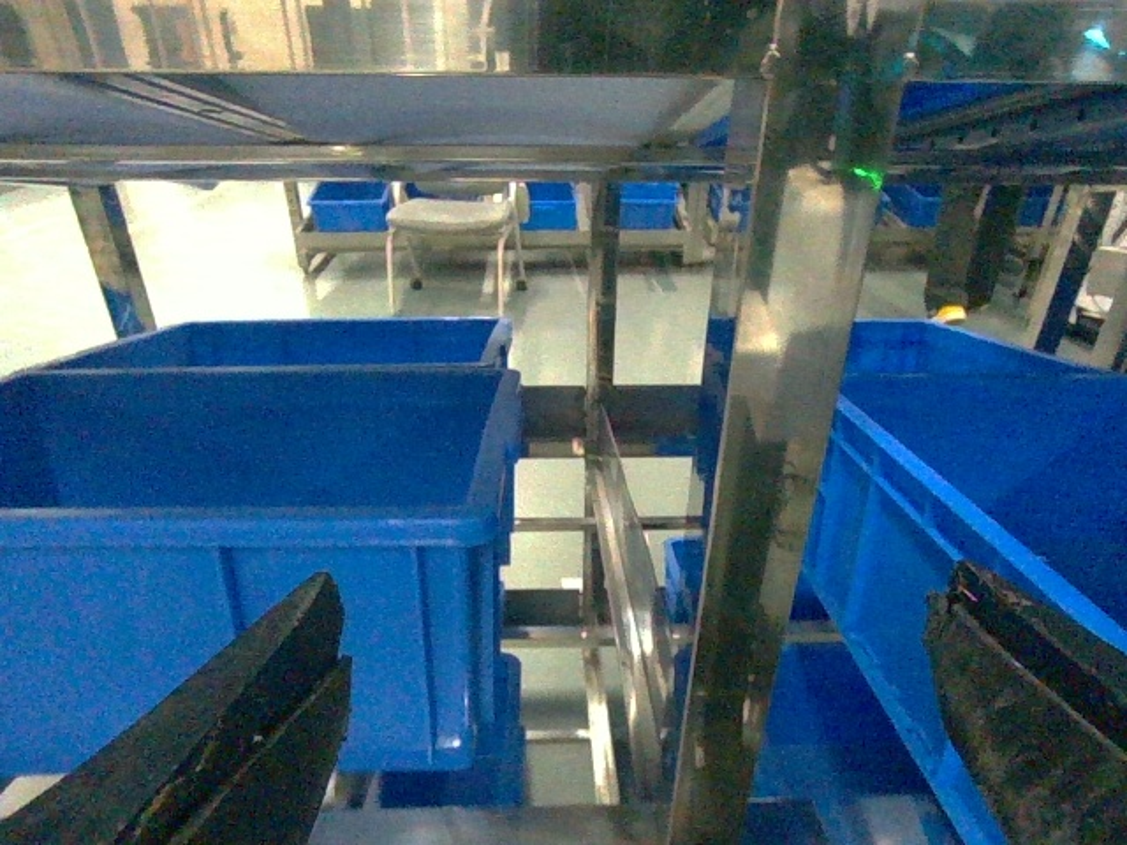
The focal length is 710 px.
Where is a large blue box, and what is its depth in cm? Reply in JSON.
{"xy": [416, 338], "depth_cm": 100.5}
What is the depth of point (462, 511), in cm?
35.6
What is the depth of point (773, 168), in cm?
19.6
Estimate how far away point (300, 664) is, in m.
0.084
